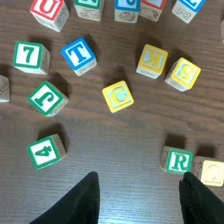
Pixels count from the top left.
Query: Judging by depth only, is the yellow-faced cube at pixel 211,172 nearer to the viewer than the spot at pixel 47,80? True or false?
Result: true
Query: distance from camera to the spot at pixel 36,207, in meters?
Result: roughly 0.267 meters
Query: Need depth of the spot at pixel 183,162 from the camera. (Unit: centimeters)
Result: roughly 23.7 centimeters
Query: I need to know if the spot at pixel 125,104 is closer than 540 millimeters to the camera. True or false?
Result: true
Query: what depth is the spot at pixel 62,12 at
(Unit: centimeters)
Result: roughly 25.5 centimeters
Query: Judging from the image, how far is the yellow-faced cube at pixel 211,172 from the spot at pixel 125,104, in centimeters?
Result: roughly 13.5 centimeters
